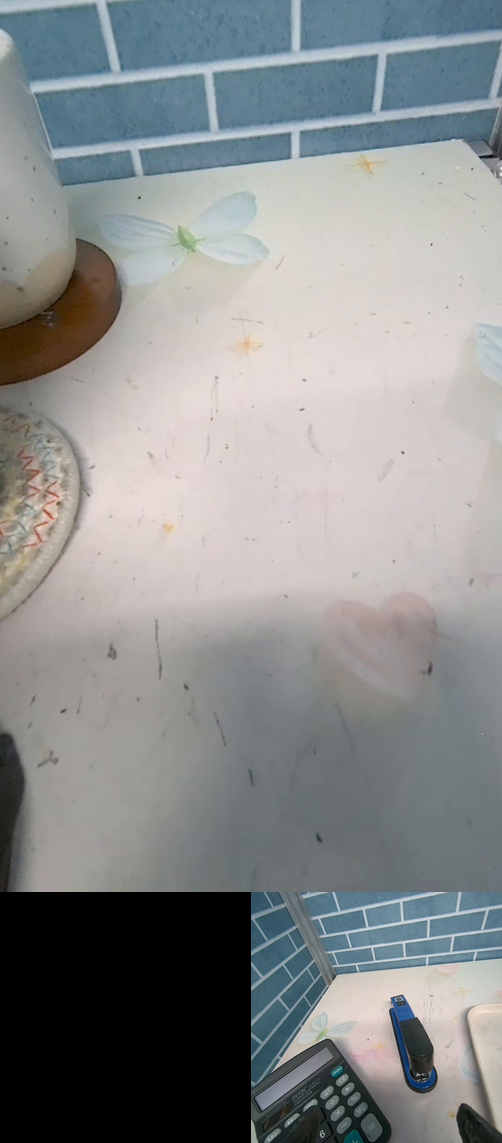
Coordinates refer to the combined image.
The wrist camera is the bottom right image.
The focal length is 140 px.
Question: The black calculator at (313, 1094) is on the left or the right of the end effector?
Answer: left

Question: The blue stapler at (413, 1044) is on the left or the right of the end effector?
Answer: right

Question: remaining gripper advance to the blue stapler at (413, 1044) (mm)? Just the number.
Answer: 69

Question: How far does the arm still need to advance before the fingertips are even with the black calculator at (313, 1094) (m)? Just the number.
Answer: 0.063

